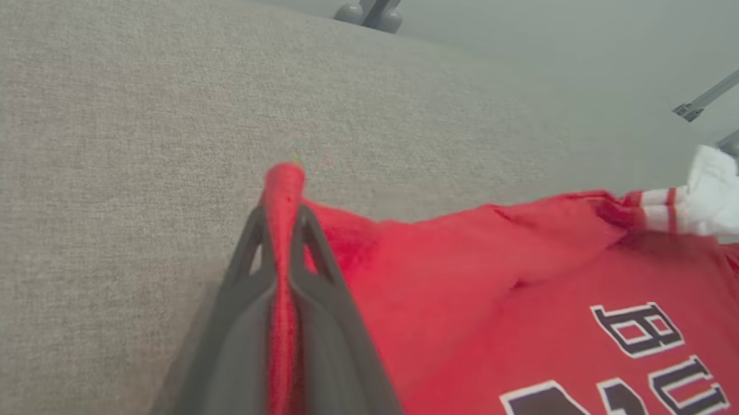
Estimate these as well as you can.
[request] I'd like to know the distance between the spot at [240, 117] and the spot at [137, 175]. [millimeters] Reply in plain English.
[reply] As the crow flies, the spot at [240, 117] to the spot at [137, 175] is 61 mm.
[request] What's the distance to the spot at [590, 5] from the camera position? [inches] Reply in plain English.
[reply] Along the camera's viewing axis, the spot at [590, 5] is 31.6 in out.
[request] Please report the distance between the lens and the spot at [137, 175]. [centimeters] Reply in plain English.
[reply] The z-distance from the camera to the spot at [137, 175] is 15.5 cm.
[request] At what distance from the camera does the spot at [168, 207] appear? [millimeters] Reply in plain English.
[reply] The spot at [168, 207] has a depth from the camera of 155 mm.
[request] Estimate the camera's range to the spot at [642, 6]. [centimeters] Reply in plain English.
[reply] Measured from the camera, the spot at [642, 6] is 85.6 cm away.
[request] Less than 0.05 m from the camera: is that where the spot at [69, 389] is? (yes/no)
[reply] No.
